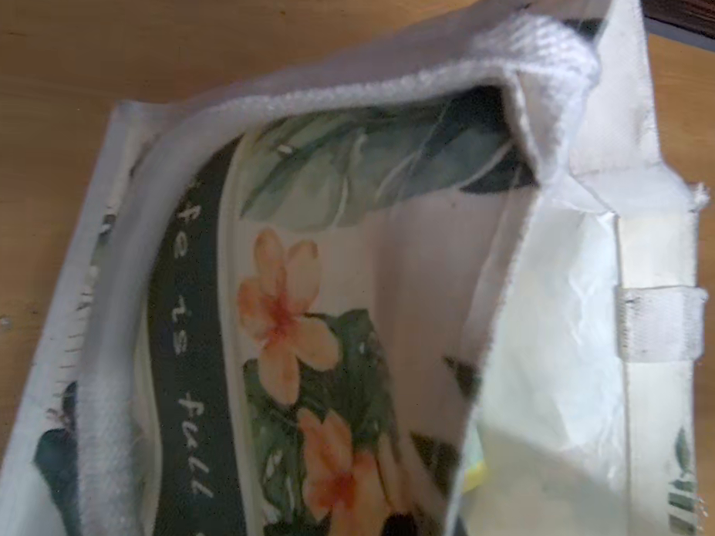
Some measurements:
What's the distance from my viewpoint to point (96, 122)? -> 0.337m.
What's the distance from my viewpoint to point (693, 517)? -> 0.227m.
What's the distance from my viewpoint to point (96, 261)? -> 0.315m.
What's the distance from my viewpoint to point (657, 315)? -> 0.232m.
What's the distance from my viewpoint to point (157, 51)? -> 0.361m.
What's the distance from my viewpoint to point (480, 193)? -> 0.094m.
